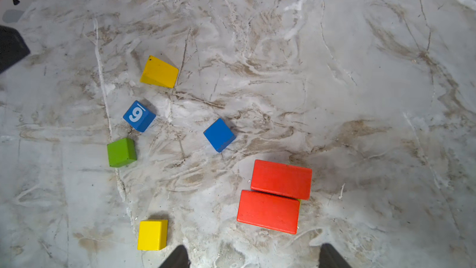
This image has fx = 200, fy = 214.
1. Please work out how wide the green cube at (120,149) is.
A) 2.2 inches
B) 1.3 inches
B
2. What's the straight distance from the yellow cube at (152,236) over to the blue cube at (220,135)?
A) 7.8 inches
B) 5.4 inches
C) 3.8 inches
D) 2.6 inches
B
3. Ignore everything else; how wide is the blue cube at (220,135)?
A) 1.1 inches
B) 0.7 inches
A
